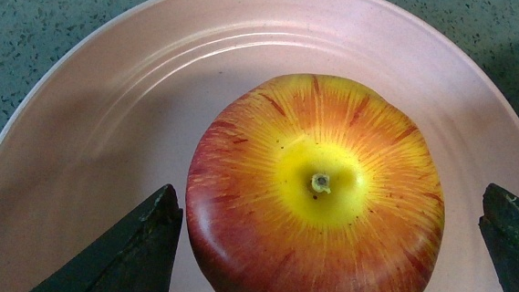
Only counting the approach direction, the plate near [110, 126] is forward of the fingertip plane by 4.1 centimeters.
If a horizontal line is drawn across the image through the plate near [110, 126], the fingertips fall below it.
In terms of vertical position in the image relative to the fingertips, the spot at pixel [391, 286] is further down.
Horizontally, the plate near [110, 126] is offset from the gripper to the left.
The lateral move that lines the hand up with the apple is 0.4 centimeters left.
